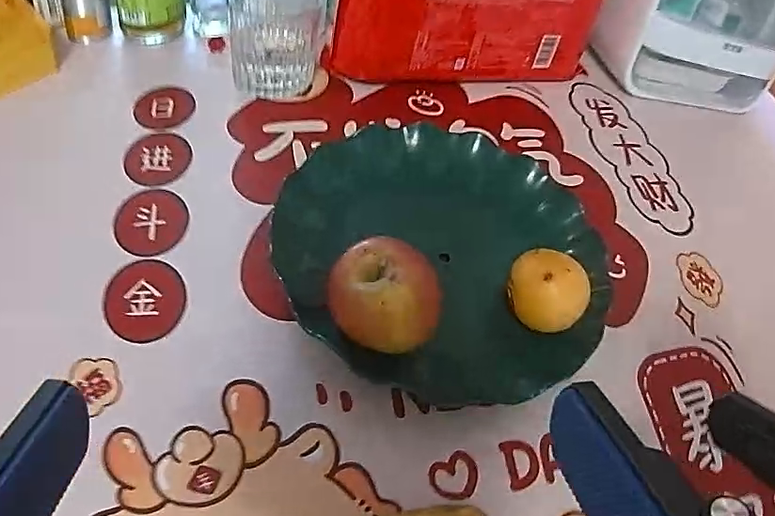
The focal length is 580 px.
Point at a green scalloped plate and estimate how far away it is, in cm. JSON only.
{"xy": [465, 202], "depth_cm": 43.0}
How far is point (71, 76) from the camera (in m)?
0.520
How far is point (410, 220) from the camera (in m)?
0.415
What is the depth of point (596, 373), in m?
0.346
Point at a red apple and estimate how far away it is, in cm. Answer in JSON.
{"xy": [381, 287], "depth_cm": 30.9}
